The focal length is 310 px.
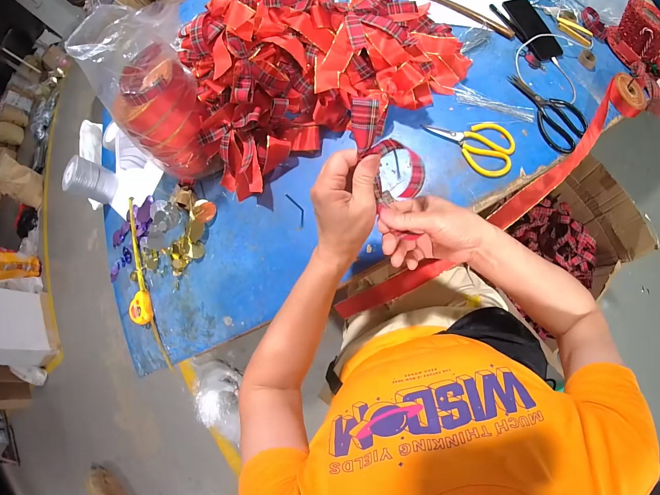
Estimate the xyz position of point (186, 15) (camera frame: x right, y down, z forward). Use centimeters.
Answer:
(-53.9, -83.1, 79.4)

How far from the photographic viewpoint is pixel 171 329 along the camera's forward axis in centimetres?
56.6

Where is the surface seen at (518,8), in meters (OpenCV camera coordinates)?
(0.405, -0.517, 0.422)

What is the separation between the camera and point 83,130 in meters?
0.884

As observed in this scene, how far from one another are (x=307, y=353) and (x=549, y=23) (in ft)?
2.750

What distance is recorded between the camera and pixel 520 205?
1.709 feet

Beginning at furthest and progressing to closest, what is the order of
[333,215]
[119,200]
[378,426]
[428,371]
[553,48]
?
[119,200]
[553,48]
[333,215]
[428,371]
[378,426]

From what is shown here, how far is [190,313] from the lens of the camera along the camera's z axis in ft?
1.842

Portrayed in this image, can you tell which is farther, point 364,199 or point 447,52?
point 447,52

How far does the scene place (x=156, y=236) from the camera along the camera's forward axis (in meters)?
0.607

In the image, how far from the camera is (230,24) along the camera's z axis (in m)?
0.356

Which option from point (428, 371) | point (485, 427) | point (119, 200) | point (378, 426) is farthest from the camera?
point (119, 200)

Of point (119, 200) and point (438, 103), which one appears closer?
point (438, 103)

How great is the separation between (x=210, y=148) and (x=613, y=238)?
1.165 metres

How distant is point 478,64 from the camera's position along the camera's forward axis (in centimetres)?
48.9

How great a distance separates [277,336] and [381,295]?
0.283 meters

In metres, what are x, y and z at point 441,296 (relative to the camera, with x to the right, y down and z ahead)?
(0.197, 0.088, 0.519)

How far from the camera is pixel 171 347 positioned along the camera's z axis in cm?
55.6

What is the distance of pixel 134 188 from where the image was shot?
67.2cm

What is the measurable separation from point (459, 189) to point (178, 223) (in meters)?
0.551

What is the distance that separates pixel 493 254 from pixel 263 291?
1.230 feet

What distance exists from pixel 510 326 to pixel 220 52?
0.665m

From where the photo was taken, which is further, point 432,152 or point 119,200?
point 119,200
